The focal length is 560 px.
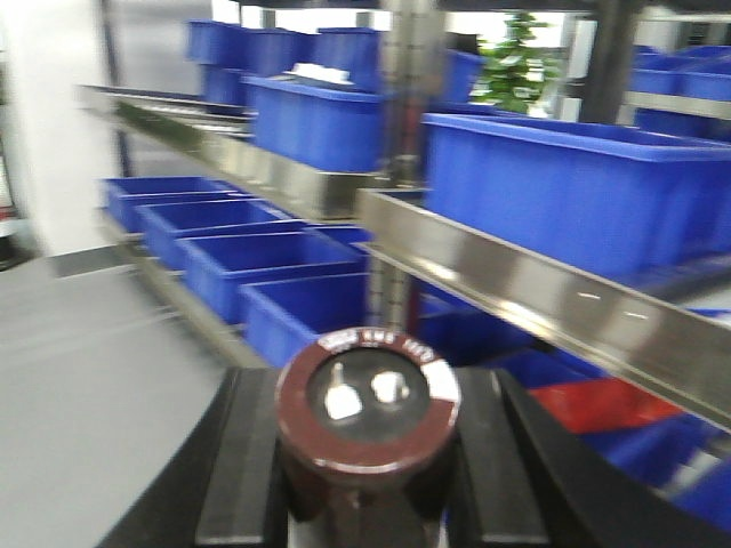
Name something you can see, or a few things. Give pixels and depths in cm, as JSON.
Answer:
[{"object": "capacitor", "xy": [368, 399], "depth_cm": 9.6}]

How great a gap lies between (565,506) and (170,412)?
6.633 ft

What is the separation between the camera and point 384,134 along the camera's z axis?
45.57 inches

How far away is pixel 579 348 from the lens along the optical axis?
2.322 feet

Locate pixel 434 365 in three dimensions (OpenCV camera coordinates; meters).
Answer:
(0.012, 0.020, 0.102)

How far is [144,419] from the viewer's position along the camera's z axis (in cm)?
188.9

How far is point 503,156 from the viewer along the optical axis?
2.580 feet

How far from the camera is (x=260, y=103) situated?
53.40 inches

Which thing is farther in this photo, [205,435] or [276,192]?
[276,192]

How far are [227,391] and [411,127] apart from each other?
1.056 m

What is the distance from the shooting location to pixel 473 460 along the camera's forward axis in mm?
99

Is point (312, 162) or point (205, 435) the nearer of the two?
point (205, 435)

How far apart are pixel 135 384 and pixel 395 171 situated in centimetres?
142.9

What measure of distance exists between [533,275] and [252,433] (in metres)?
0.700

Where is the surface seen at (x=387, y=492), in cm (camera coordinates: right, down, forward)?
(0.3, 3.7, 8.8)

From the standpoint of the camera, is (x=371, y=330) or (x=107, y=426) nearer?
(x=371, y=330)

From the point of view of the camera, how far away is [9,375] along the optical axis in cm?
212.4

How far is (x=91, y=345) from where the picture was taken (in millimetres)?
2311
